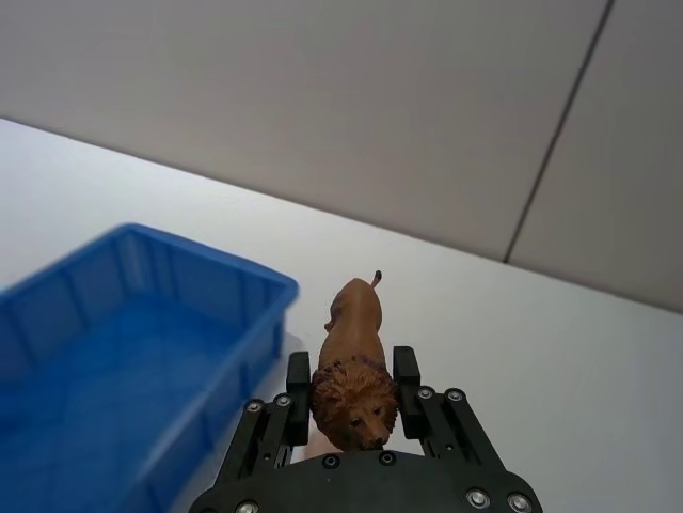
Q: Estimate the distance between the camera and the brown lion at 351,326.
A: 6.6 inches.
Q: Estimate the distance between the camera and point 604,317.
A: 17.8 inches.
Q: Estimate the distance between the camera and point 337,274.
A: 18.4 inches.
